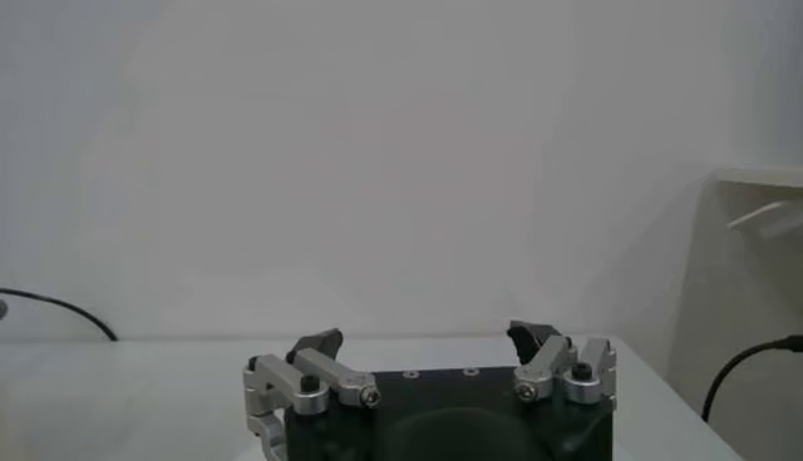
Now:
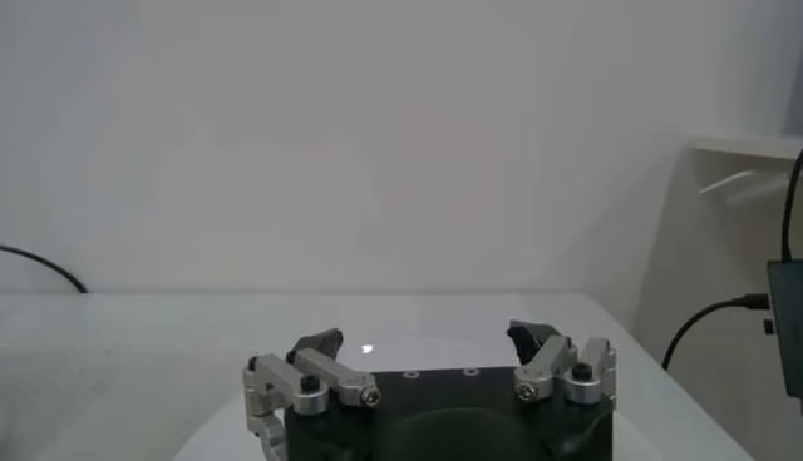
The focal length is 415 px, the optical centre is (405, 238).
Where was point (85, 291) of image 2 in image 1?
[115, 339]
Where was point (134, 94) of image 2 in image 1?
[164, 151]
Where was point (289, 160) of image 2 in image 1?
[307, 208]
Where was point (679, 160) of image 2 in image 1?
[703, 195]
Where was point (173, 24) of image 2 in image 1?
[200, 87]
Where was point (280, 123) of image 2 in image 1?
[298, 173]
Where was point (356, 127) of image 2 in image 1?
[371, 174]
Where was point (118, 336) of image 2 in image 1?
[141, 384]
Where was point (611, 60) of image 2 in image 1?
[622, 98]
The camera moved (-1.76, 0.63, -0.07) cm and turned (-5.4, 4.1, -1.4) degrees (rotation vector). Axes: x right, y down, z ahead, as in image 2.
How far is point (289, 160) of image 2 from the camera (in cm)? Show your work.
Match in image 1: (307, 208)
Lens distortion: small
Corrected for the turn = (307, 208) rotated by (5.4, -4.1, 1.4) degrees = (275, 164)
Shift in x = 275 - 289 = -14 px
Pixels from centre = 275 - 405 = -130 px
Depth = (focal length × move right - pixels from centre × move ahead) / shift = (415 × (-1.76) - (-130) × (-0.07)) / (-14) = (-730.4 - 9.1) / (-14) = -739.5 / (-14) = 52.8 cm
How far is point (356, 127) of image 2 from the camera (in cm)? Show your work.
Match in image 1: (371, 174)
Lens distortion: small
Corrected for the turn = (371, 174) rotated by (5.4, -4.1, 1.4) degrees = (342, 131)
Shift in x = 342 - 356 = -14 px
Pixels from centre = 342 - 405 = -63 px
Depth = (focal length × move right - pixels from centre × move ahead) / shift = (415 × (-1.76) - (-63) × (-0.07)) / (-14) = (-730.4 - 4.41) / (-14) = -734.81 / (-14) = 52.5 cm
